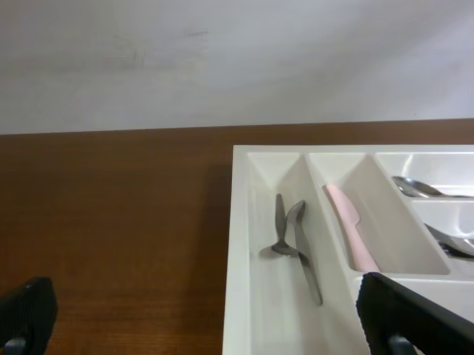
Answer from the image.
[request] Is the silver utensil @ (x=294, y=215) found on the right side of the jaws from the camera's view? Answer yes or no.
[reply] Yes.
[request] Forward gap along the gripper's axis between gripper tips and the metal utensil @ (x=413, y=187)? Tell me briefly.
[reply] 0.282 m along the approach axis.
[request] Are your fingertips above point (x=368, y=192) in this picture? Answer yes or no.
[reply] No.
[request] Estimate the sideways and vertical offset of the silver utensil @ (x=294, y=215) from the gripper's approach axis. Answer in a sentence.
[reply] It's 0.099 m to the right and 0.131 m down.
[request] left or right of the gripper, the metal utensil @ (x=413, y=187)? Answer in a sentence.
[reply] That's right.
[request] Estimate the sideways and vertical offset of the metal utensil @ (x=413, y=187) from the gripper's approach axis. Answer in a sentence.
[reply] In the gripper frame, pointing the fingers straight at the metal utensil @ (x=413, y=187) calls for a shift of 0.255 m to the right and 0.114 m down.
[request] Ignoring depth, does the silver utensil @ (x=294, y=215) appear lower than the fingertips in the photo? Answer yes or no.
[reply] No.
